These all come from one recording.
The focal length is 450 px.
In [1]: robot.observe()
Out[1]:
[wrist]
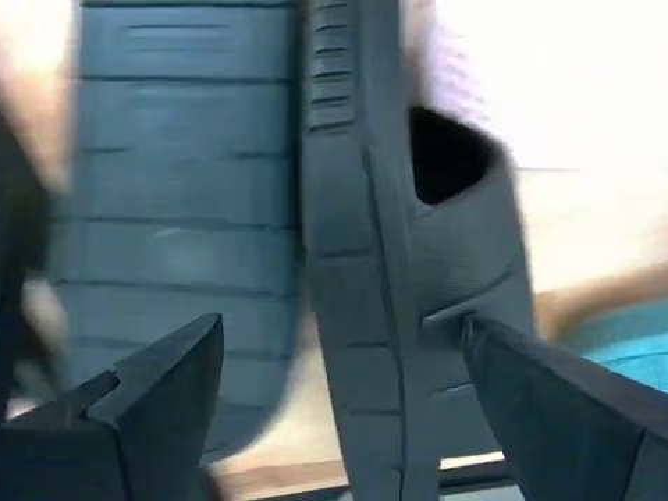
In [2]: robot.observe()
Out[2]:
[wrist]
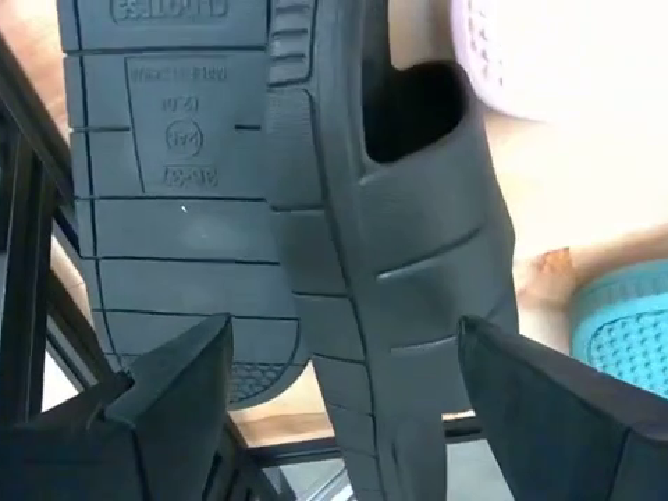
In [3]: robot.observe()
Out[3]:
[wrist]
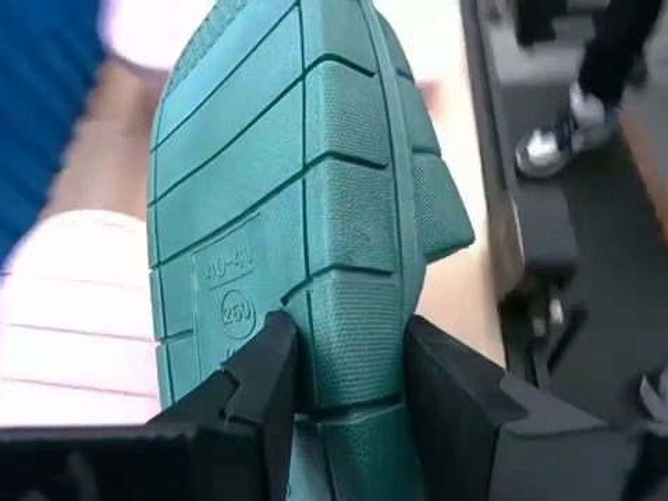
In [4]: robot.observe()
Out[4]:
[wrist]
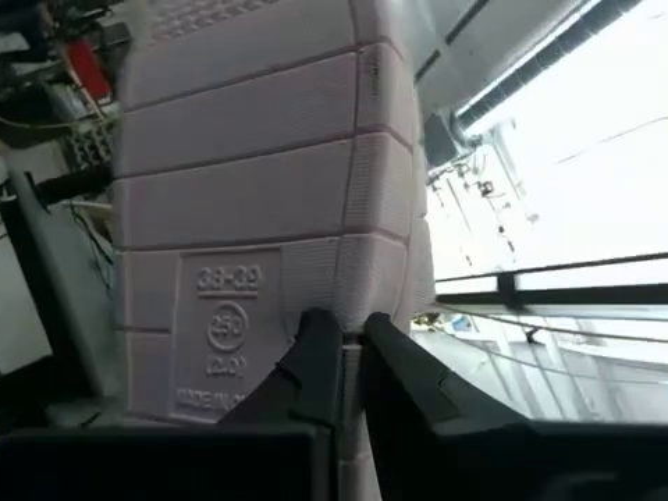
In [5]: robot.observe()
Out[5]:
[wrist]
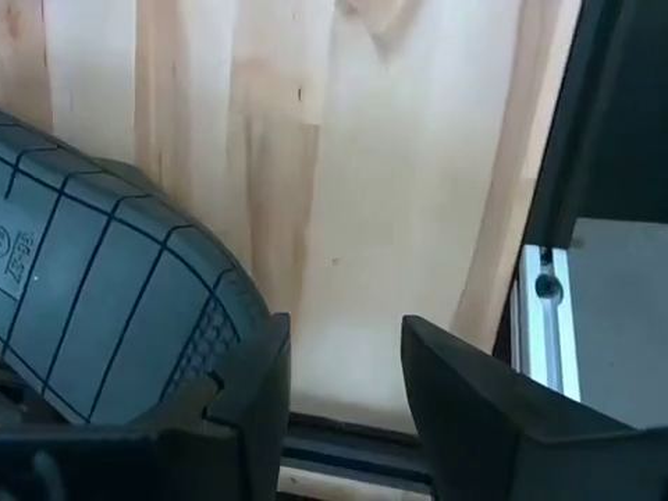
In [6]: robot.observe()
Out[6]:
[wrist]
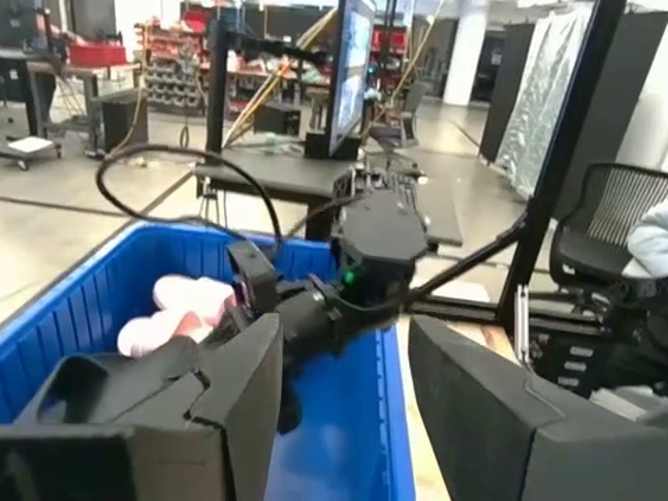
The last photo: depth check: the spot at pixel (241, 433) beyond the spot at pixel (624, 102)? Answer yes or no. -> No
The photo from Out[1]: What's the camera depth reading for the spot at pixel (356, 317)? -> Relative to the camera, the spot at pixel (356, 317) sits at a depth of 107 millimetres.
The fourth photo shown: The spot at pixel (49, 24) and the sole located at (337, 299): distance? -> The sole located at (337, 299) lies at a distance from the spot at pixel (49, 24) of about 4546 millimetres.
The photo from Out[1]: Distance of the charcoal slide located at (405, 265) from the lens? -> The estimated depth of the charcoal slide located at (405, 265) from the camera is 102 millimetres.
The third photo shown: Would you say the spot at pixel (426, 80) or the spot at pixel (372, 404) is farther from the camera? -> Comparing how far the spot at pixel (426, 80) and the spot at pixel (372, 404) are from the camera, the farther is the spot at pixel (426, 80).
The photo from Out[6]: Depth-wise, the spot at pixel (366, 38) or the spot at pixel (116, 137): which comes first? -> Of the spot at pixel (116, 137) and the spot at pixel (366, 38), the one nearer the lens is the spot at pixel (366, 38).
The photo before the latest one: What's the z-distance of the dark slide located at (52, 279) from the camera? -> From the lens, the dark slide located at (52, 279) is about 163 millimetres away.
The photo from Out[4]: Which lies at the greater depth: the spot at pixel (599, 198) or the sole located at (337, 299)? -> Of the spot at pixel (599, 198) and the sole located at (337, 299), the more distant from the viewpoint is the spot at pixel (599, 198).
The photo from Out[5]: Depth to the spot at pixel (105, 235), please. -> Seen from the camera, the spot at pixel (105, 235) lies at a depth of 156 millimetres.
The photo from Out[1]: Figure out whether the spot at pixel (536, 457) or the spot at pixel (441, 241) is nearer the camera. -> Comparing the spot at pixel (441, 241) and the spot at pixel (536, 457), the smaller distance from the camera belongs to the spot at pixel (536, 457).
